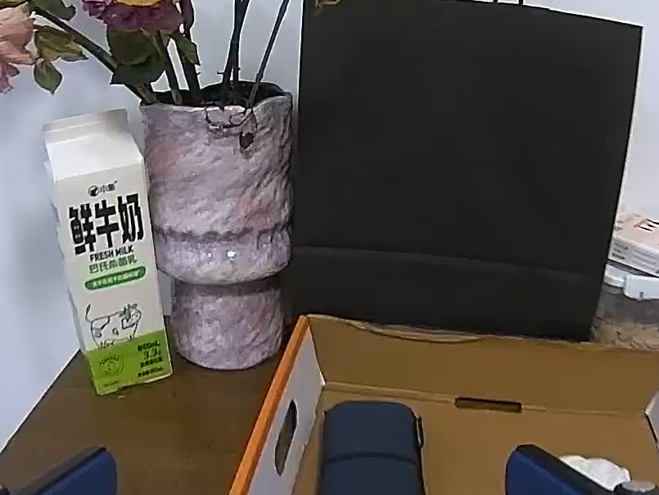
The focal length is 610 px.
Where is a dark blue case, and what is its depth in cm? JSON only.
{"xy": [370, 475], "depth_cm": 38.6}
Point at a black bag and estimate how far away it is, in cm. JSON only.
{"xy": [467, 164], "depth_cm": 43.2}
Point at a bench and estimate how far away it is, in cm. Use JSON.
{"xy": [168, 410], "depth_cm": 49.2}
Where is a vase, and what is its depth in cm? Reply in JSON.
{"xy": [221, 229], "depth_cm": 46.5}
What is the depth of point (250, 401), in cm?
50.6
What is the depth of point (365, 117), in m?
0.430
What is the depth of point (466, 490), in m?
0.414
